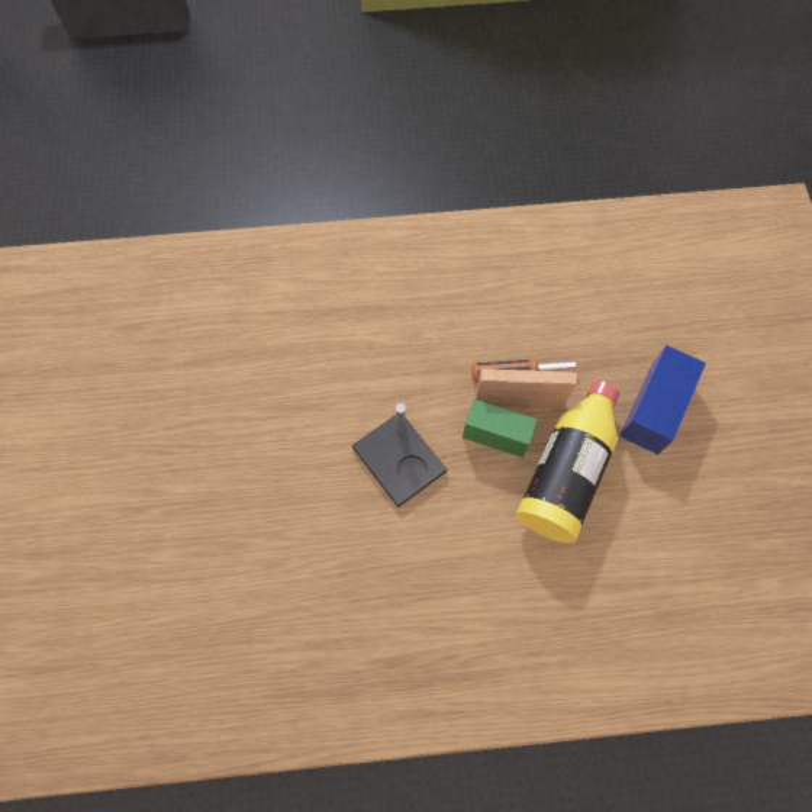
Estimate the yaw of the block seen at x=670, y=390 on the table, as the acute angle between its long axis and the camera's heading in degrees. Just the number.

28

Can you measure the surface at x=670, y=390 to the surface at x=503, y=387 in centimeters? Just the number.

16.7

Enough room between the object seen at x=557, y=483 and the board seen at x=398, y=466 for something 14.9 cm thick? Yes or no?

No.

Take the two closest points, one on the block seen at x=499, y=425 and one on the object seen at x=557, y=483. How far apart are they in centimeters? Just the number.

1.6

